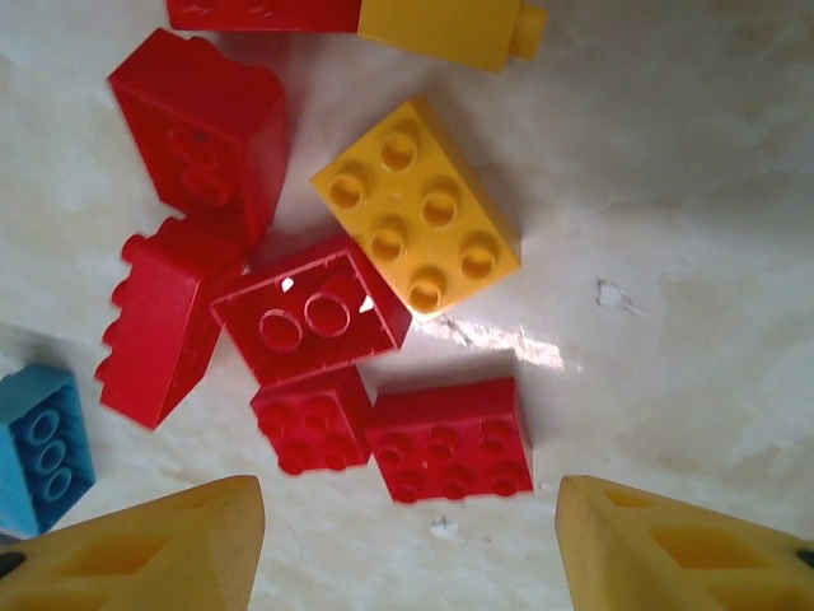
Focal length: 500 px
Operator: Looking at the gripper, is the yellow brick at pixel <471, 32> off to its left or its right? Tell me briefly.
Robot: Relative to the gripper, the yellow brick at pixel <471, 32> is on the right.
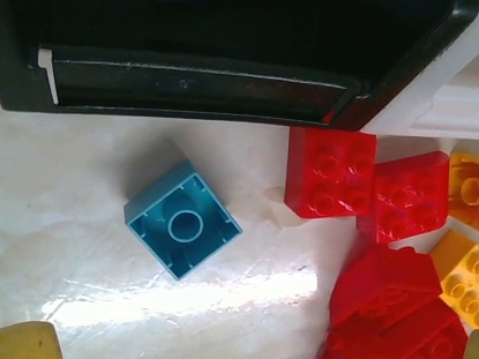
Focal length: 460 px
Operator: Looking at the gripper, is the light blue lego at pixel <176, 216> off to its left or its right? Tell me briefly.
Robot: Relative to the gripper, the light blue lego at pixel <176, 216> is on the left.
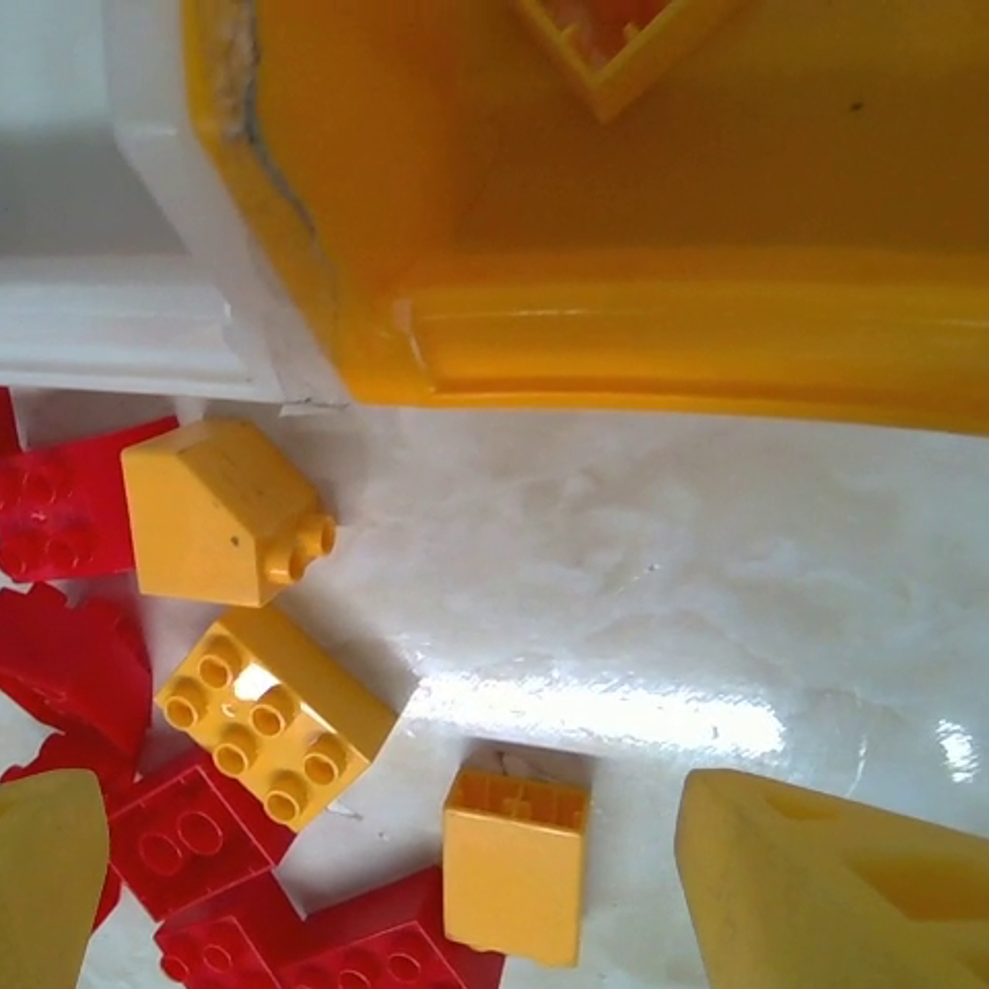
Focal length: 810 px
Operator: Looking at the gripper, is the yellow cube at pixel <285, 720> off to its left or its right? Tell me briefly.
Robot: Relative to the gripper, the yellow cube at pixel <285, 720> is on the left.
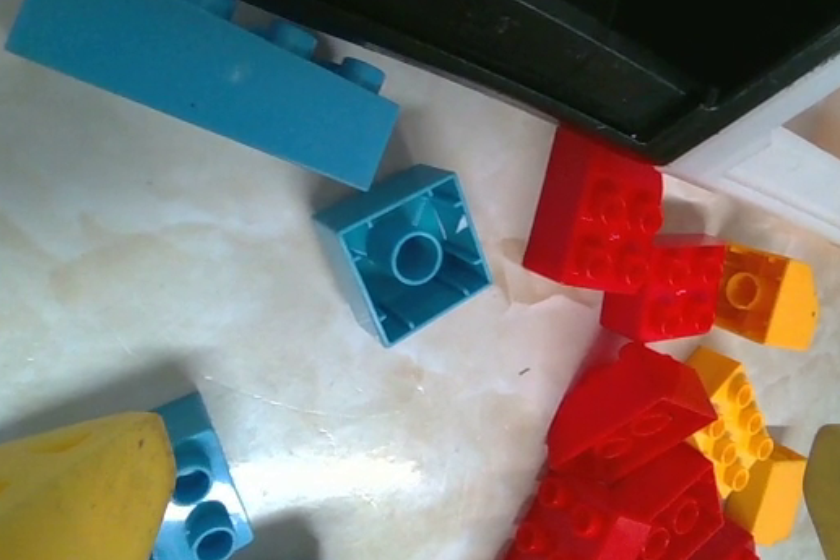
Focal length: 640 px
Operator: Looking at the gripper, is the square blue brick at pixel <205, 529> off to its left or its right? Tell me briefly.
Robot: Relative to the gripper, the square blue brick at pixel <205, 529> is on the left.
